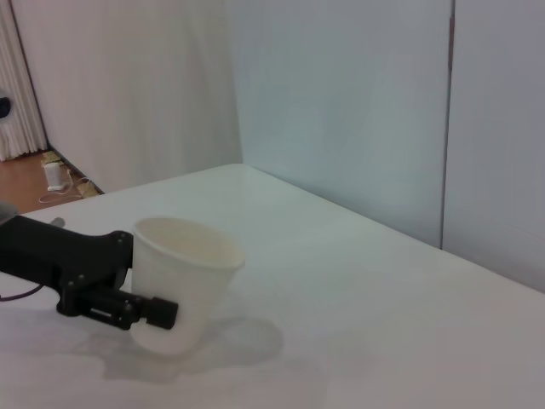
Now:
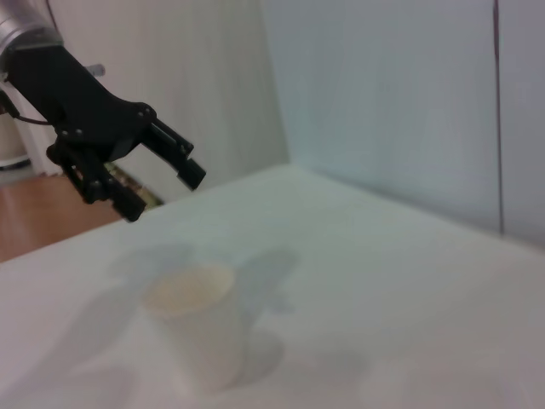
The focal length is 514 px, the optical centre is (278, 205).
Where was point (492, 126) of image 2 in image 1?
[441, 141]
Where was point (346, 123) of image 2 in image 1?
[301, 128]
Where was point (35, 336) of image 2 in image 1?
out of view
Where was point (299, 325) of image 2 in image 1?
[234, 320]
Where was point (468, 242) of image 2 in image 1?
[409, 253]
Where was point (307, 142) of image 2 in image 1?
[262, 144]
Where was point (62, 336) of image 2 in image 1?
out of view
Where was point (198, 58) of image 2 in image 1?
[160, 51]
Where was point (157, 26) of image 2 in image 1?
[121, 15]
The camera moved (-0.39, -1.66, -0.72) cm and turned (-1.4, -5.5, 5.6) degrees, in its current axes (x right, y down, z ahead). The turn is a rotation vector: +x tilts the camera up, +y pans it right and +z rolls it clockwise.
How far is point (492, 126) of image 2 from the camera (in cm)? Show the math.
Match in image 1: (441, 141)
Lens distortion: small
With the camera's turn undone = (441, 141) rotated by (1.4, 5.5, -5.6) degrees = (490, 107)
Parallax in y = 107 - 126 = -19 px
Pixels from centre = 107 - 205 = -98 px
Depth = (focal length * move down - pixels from centre * move ahead) / parallax = (514 * (-1.66) - (-98) * (-0.72)) / (-19) = (-853.24 - 70.56) / (-19) = -923.8 / (-19) = 48.6 cm
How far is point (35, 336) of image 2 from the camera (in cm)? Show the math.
Match in image 1: out of view, so can't triangulate
Depth by eye ~ 49.5 cm
